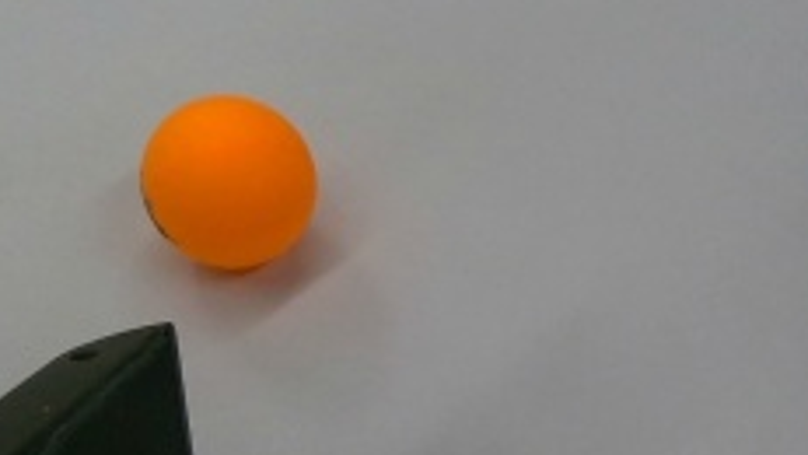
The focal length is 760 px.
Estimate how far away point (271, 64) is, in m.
0.23
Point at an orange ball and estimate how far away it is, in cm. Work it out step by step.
Location: (229, 159)
Edges: (167, 119), (293, 246)
Apparent span = √((293 − 167)² + (246 − 119)²) = 179 px
Physical span ≈ 4.0 cm
Depth = focal length × physical span ÷ apparent span = 760 × 4.0 ÷ 179 = 17.0 cm
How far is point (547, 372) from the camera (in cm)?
18.9
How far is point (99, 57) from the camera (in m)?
0.23
